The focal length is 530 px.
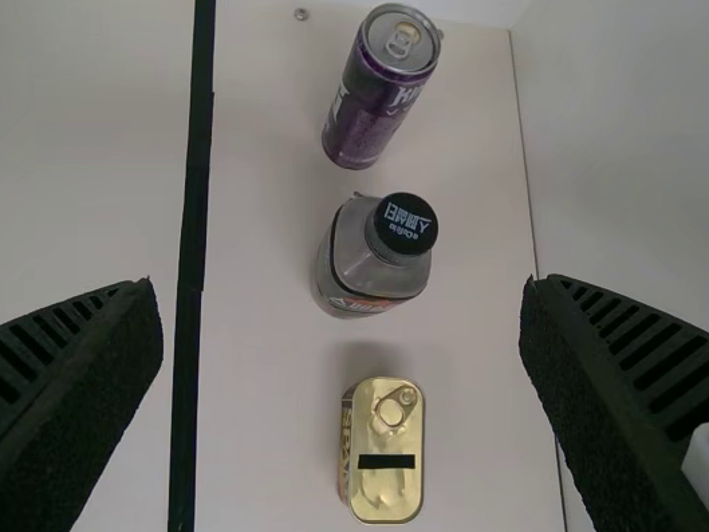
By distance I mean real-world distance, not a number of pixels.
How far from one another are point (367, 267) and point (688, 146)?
0.751ft

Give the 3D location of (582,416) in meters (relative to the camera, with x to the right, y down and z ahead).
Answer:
(0.037, 0.024, 0.083)

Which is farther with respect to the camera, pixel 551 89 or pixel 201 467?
pixel 551 89

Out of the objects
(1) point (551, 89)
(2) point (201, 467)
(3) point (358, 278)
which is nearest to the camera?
(3) point (358, 278)

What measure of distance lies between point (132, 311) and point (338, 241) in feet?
0.754

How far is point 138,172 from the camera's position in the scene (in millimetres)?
435

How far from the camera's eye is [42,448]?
2.87 inches

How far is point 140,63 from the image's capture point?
0.458m

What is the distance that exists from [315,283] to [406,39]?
0.205 meters

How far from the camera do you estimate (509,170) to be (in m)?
0.516

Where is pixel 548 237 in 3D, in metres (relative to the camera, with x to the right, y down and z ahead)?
(0.182, -0.026, 0.485)

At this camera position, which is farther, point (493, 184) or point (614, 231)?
point (493, 184)

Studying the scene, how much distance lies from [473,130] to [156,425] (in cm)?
38.6

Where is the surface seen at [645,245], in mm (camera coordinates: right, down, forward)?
(212, -15, 372)

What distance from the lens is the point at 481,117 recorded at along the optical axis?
524mm

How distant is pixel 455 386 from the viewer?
45.1cm

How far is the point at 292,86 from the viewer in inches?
19.09

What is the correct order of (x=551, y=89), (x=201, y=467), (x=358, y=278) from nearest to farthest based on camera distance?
(x=358, y=278) → (x=201, y=467) → (x=551, y=89)

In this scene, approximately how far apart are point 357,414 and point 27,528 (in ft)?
1.066

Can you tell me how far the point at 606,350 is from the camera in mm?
85

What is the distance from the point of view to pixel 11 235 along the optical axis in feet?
1.322

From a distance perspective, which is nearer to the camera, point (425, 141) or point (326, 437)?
point (326, 437)

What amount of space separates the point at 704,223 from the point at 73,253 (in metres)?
0.447
